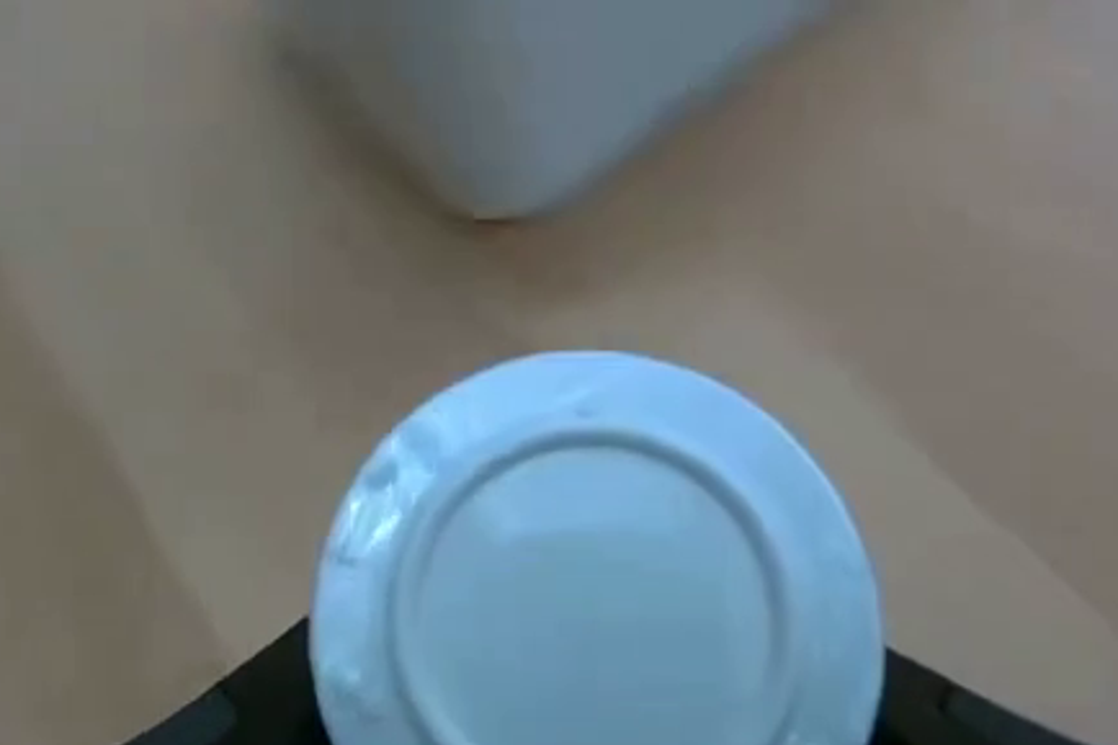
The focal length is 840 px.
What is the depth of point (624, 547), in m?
0.07
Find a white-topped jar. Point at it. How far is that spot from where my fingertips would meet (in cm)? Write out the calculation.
Where the fingertips would meet: pixel (559, 611), depth ≈ 10.9 cm
White-topped jar: pixel (596, 632), depth ≈ 6.7 cm
Ahead = object depth - fingertip depth = 6.7 - 10.9 = -4.2 cm
Right of the fingertips ≈ -0.1 cm
Down from the fingertips ≈ -0.5 cm
Straight-line distance = sqrt(ahead^2 + right^2 + down^2) = sqrt((-4.2)^2 + (-0.1)^2 + (-0.5)^2) = 4.2 cm
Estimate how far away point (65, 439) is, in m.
0.21
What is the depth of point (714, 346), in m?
0.18
